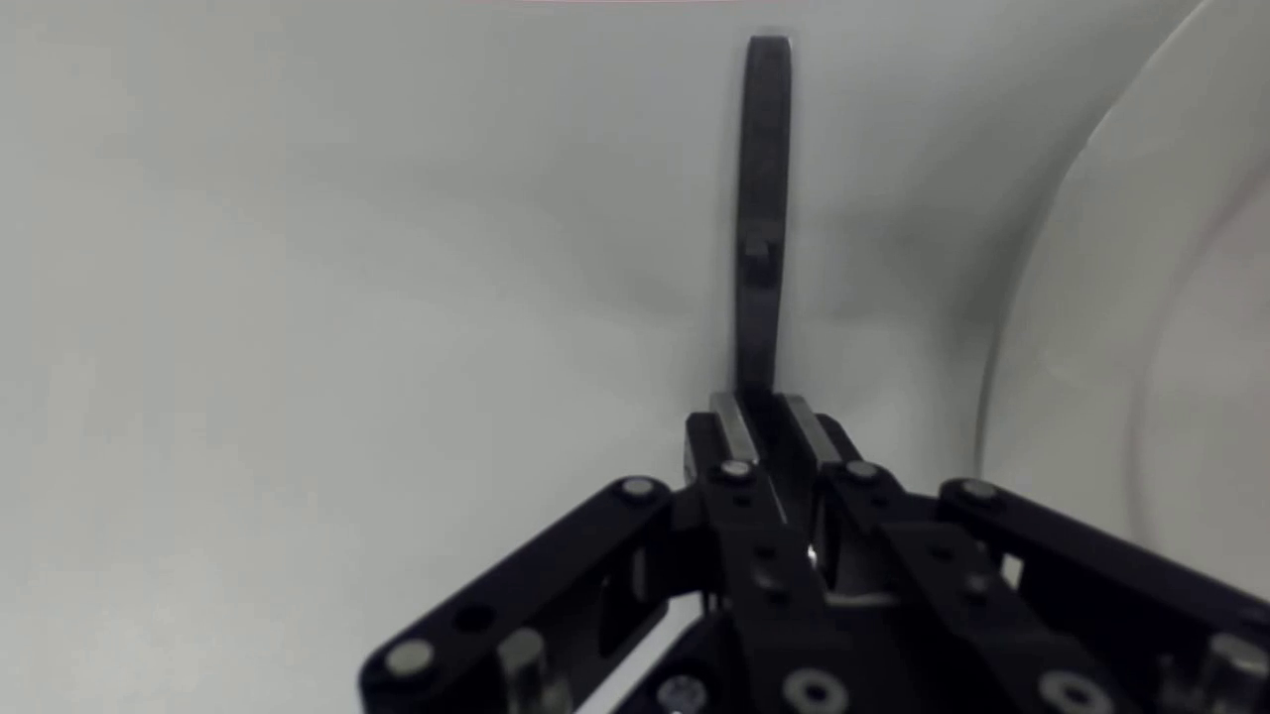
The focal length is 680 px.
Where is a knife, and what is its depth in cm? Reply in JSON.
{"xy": [764, 178], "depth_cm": 15.9}
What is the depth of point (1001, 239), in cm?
16.2
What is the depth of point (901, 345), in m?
0.167
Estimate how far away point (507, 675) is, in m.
0.082
